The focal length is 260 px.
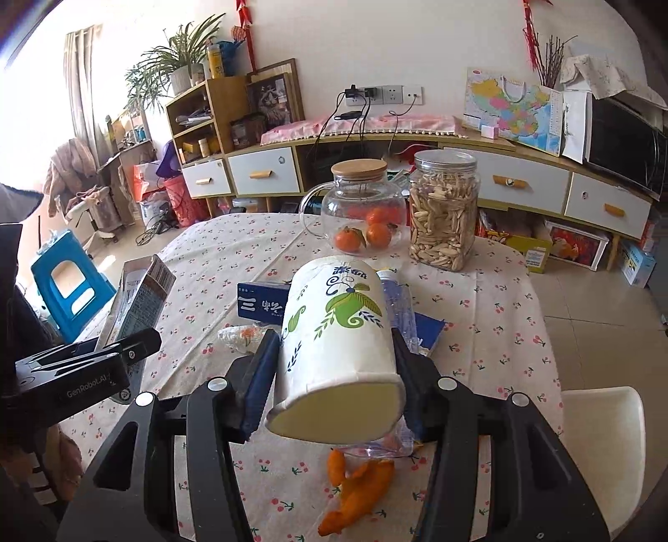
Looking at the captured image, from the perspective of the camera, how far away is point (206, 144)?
1.154 m

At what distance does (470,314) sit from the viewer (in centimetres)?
26.9

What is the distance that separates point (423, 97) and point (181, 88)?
1226mm

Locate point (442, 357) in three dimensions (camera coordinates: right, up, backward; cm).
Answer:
(11.0, -8.6, -23.5)

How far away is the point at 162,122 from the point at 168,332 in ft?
6.460

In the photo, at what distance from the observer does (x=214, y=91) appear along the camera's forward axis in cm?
87.8

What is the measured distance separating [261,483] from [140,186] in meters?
2.209

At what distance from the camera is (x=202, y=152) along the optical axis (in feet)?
3.817

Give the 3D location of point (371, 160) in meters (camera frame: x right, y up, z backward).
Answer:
(0.059, 0.177, -0.379)

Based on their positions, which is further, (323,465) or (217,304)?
(217,304)

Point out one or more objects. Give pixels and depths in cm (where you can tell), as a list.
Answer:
- white paper cup (337, 347): 8.4 cm
- white chair (600, 426)

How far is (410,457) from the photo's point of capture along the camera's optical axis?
0.162 m

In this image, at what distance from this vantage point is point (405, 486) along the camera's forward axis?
0.141 metres

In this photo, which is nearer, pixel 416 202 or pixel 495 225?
pixel 416 202

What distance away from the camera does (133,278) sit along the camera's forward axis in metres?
0.168

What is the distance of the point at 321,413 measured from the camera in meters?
0.080

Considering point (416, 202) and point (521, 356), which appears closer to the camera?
point (521, 356)

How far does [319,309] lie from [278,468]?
6.66 inches
